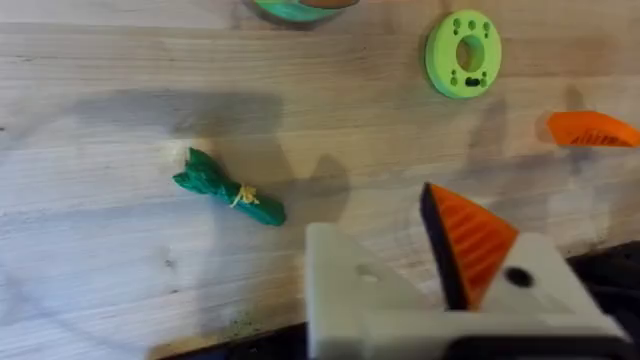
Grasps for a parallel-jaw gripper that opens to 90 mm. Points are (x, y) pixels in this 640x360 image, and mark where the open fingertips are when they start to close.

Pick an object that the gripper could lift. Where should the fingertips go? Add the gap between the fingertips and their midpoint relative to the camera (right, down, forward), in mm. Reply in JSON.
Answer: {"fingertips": [[222, 213], [245, 170]], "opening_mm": 44, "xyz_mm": [-76, 7, 331]}

